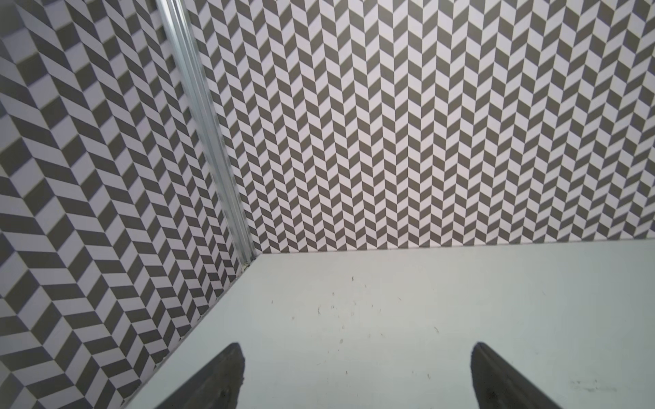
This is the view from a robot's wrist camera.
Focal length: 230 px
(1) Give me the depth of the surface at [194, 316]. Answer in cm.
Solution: Roughly 43 cm.
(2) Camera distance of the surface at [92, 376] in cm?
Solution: Roughly 28 cm.
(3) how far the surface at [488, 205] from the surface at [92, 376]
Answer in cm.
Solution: Roughly 69 cm.
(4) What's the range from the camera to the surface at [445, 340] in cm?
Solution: Roughly 30 cm.
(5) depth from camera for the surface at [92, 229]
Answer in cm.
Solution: Roughly 29 cm.
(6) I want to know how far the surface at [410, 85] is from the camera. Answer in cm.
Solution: Roughly 44 cm.
